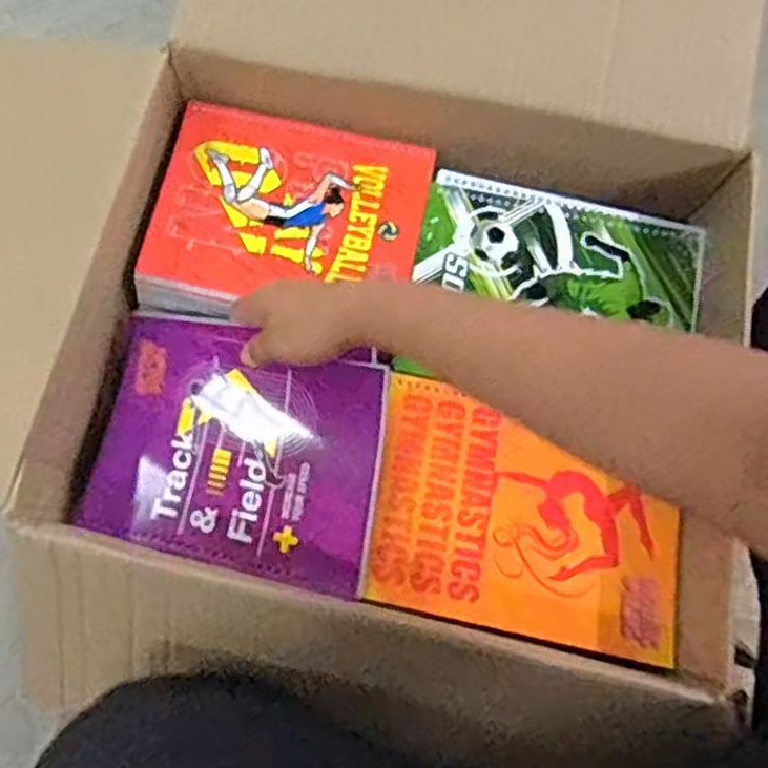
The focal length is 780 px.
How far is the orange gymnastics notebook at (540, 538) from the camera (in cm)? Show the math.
Opposite edges: (378, 486), (679, 557)
Physical size ≈ 20.0 cm
Size in pixels = √((679 - 378)² + (557 - 486)²) = 309 px
Distance from the camera = focal length · physical size / size in pixels = 780 · 20.0 / 309 = 50.5 cm
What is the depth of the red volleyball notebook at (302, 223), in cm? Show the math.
Opposite edges: (150, 215), (425, 213)
Physical size ≈ 20.7 cm
Size in pixels = √((425 - 150)² + (215 - 213)²) = 275 px
Distance from the camera = focal length · physical size / size in pixels = 780 · 20.7 / 275 = 58.7 cm
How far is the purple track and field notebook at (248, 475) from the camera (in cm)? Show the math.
Opposite edges: (107, 417), (375, 489)
Physical size ≈ 18.8 cm
Size in pixels = √((375 - 107)² + (489 - 417)²) = 278 px
Distance from the camera = focal length · physical size / size in pixels = 780 · 18.8 / 278 = 52.7 cm
